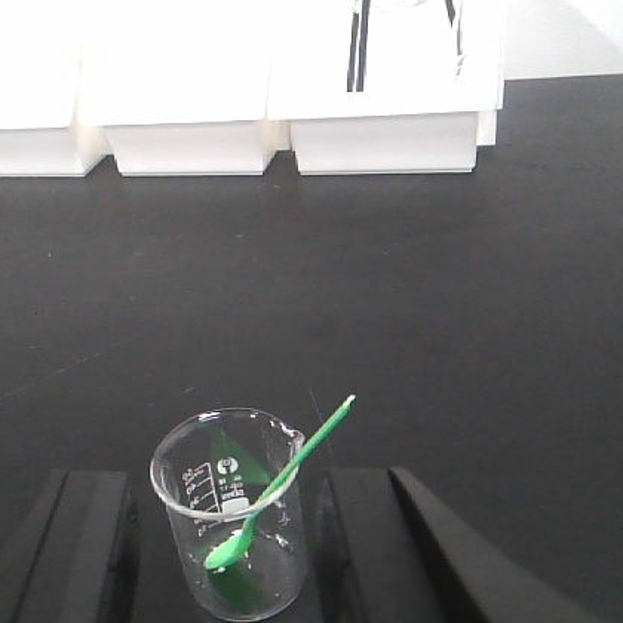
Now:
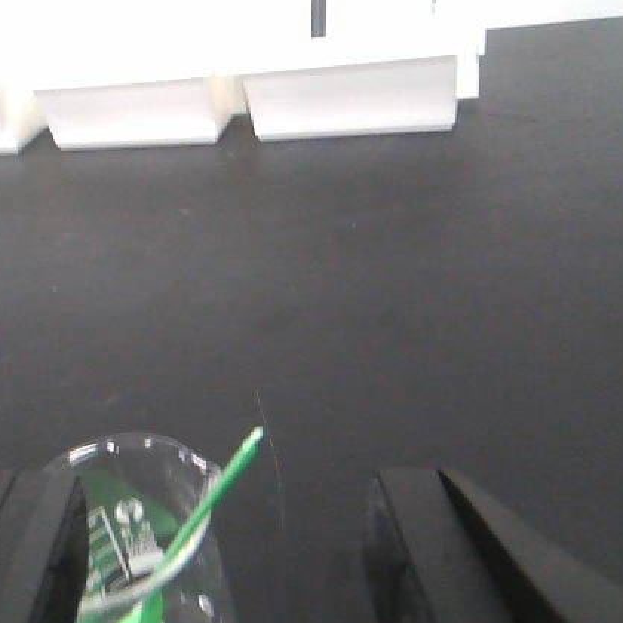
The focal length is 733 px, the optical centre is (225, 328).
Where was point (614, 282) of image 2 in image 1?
[606, 309]
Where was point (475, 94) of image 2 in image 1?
[492, 142]
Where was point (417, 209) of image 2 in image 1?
[441, 242]
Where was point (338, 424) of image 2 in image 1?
[378, 415]
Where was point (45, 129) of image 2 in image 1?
[108, 157]
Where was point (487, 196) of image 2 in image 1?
[501, 233]
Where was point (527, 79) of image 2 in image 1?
[539, 129]
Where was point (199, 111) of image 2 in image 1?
[249, 148]
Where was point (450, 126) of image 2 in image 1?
[470, 169]
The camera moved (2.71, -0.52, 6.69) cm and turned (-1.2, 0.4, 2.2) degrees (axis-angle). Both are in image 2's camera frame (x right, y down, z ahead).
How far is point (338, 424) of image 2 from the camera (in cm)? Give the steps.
Same point in image 1: (378, 415)
Lens distortion: small
With the camera's turn undone = (378, 415) rotated by (1.2, -0.4, -2.2) degrees = (375, 394)
Disparity in x = 375 - 338 = 37 px
Pixels from centre = 375 - 225 = 150 px
Depth = (focal length * move right - pixels from centre * move ahead) / disparity = (733 * 2.71 - 150 * 6.69) / 37 = (1986.43 - 1003.5) / 37 = 982.93 / 37 = 26.6 cm
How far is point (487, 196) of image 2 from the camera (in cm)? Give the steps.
Same point in image 1: (501, 233)
Lens distortion: small
With the camera's turn undone = (501, 233) rotated by (1.2, -0.4, -2.2) degrees = (492, 207)
Disparity in y = 207 - 196 = 11 px
Pixels from centre = 207 - 328 = -121 px
Depth = (focal length * move down - pixels from centre * move ahead) / disparity = (733 * (-0.52) - (-121) * 6.69) / 11 = (-381.16 - (-809.49)) / 11 = 428.33 / 11 = 38.9 cm
